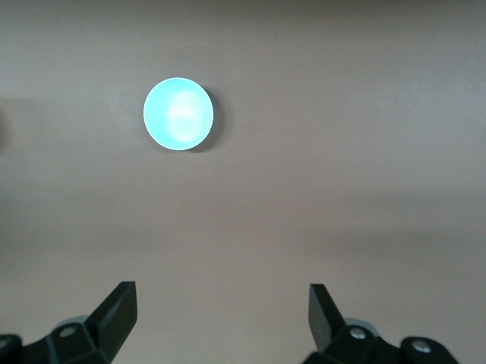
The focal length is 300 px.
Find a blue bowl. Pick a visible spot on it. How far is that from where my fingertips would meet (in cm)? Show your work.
Where the fingertips would meet: at (225, 290), depth ~ 16.4 cm
Blue bowl: at (178, 116), depth ~ 53.2 cm
Ahead = object depth - fingertip depth = 53.2 - 16.4 = 36.8 cm
Right of the fingertips ~ -10.9 cm
Down from the fingertips ~ -18.1 cm
Straight-line distance = sqrt(ahead**2 + right**2 + down**2) = sqrt(36.8**2 + (-10.9)**2 + (-18.1)**2) = 42.4 cm
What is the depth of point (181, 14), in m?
0.510
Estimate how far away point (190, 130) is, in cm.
53.4
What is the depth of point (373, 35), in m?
0.493
